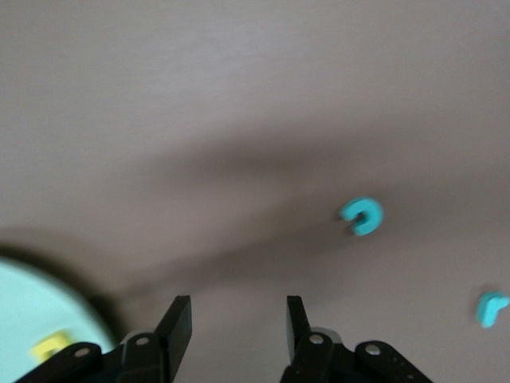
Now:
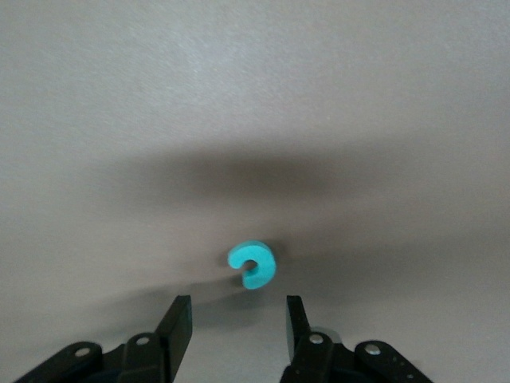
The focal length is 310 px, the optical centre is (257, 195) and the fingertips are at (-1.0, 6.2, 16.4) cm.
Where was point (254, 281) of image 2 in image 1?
[365, 228]
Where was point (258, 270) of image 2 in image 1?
[367, 219]
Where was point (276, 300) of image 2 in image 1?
[381, 242]
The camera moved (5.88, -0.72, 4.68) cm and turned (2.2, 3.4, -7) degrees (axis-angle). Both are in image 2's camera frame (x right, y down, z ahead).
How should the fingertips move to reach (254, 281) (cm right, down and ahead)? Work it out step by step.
Match in image 1: (365, 228)
Lens distortion: small
With the camera's turn undone = (365, 228) rotated by (-2.2, -3.4, 7) degrees = (340, 251)
Shift in x = 340 − 254 = 86 px
Pixels from centre = 340 − 257 = 83 px
Depth = (focal length × move right − pixels from centre × move ahead) ÷ shift = (310 × 5.88 − 83 × 4.68) ÷ 86 = (1822.8 − 388.44) ÷ 86 = 1434.36 ÷ 86 = 16.7 cm
Right of the camera = (x − centre x) × depth ÷ focal length = (254 − 257) × 16.7 ÷ 310 = -0.2 cm
Down from the camera = (y − centre y) × depth ÷ focal length = (281 − 195) × 16.7 ÷ 310 = 4.6 cm
From the fingertips = (right, down, depth) − fingertips = (-0.2, 4.6, 16.7) − (-1.0, 6.2, 16.4) = (0.8, -1.6, 0.3) cm
Would the fingertips close on that exact spot? maybe
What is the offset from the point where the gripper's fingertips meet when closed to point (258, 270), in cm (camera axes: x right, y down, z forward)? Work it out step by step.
Match in image 1: (367, 219)
Lens distortion: small
With the camera's turn undone = (367, 219) rotated by (-2.2, -3.4, 7) degrees = (343, 242)
Shift in x = 343 − 258 = 85 px
Pixels from centre = 343 − 257 = 86 px
Depth = (focal length × move right − pixels from centre × move ahead) ÷ shift = (310 × 5.88 − 86 × 4.68) ÷ 85 = (1822.8 − 402.48) ÷ 85 = 1420.32 ÷ 85 = 16.7 cm
Right of the camera = (x − centre x) × depth ÷ focal length = (258 − 257) × 16.7 ÷ 310 = 0.1 cm
Down from the camera = (y − centre y) × depth ÷ focal length = (270 − 195) × 16.7 ÷ 310 = 4.0 cm
From the fingertips = (right, down, depth) − fingertips = (0.1, 4.0, 16.7) − (-1.0, 6.2, 16.4) = (1.1, -2.2, 0.3) cm
Would the fingertips close on that exact spot? no
